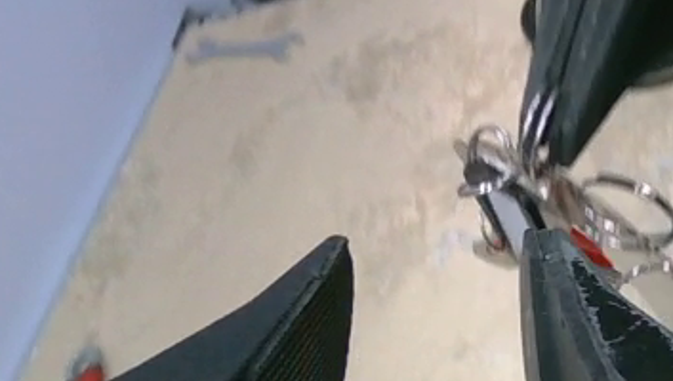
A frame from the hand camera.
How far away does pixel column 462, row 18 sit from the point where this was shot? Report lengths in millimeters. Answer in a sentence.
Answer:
From the lens, pixel column 462, row 18 is about 738 mm away.
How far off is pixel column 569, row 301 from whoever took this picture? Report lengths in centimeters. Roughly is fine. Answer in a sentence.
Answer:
Seen from the camera, pixel column 569, row 301 lies at a depth of 11 cm.
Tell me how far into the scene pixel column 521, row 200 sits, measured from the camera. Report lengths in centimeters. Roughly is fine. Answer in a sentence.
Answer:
The camera is separated from pixel column 521, row 200 by 17 cm.
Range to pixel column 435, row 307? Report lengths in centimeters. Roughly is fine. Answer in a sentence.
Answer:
Looking through the camera, pixel column 435, row 307 is about 58 cm away.
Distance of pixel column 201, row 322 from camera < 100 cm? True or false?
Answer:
true
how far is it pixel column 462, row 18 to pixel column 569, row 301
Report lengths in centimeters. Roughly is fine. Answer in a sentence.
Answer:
The real-world distance between pixel column 462, row 18 and pixel column 569, row 301 is approximately 66 cm.
